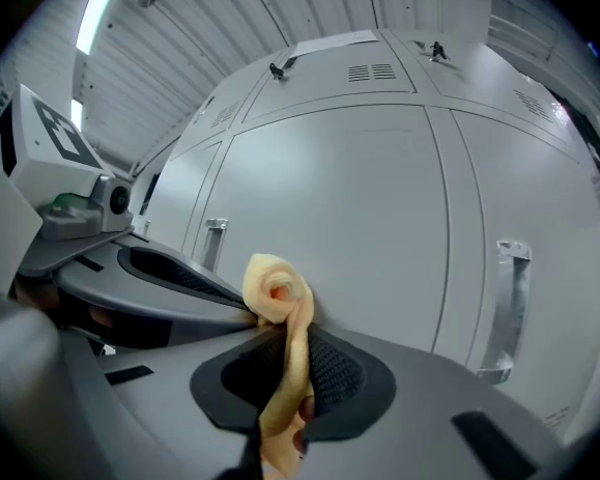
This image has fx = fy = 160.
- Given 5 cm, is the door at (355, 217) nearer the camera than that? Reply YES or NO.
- NO
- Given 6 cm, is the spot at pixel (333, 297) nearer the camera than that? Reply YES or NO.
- NO
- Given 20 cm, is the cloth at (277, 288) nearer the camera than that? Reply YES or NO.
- YES
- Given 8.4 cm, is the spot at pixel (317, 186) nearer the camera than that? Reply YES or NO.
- NO
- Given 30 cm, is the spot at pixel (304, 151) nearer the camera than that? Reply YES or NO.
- YES
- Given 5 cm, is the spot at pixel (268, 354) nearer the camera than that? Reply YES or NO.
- NO
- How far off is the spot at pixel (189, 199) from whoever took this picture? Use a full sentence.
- The z-distance from the camera to the spot at pixel (189, 199) is 21.7 cm.
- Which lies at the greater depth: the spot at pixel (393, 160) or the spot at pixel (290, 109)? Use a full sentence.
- For the spot at pixel (393, 160) versus the spot at pixel (290, 109), the deeper object is the spot at pixel (290, 109).
